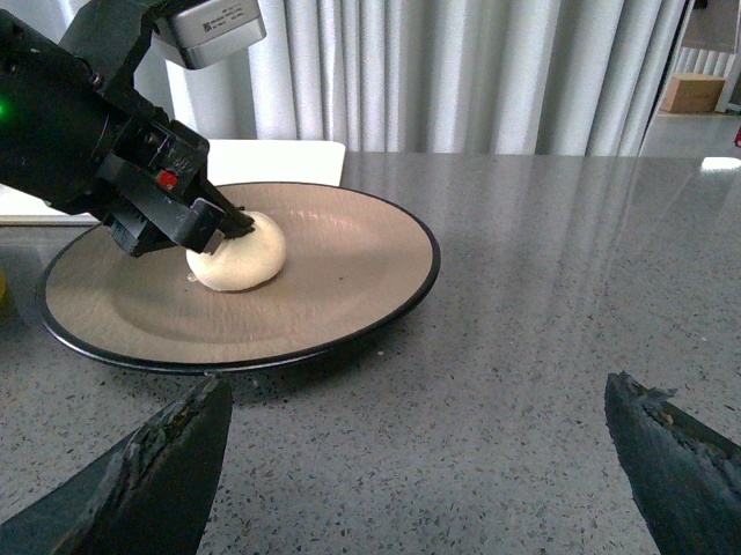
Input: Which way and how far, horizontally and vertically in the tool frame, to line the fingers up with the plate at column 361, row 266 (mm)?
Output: Left: 15 millimetres; down: 74 millimetres.
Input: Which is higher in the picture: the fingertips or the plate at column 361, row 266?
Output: The plate at column 361, row 266.
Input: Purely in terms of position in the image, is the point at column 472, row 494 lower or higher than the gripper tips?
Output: Lower.
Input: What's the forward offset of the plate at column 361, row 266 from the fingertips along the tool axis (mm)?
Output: 194 millimetres.
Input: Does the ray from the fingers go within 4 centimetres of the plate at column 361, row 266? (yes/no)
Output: No.
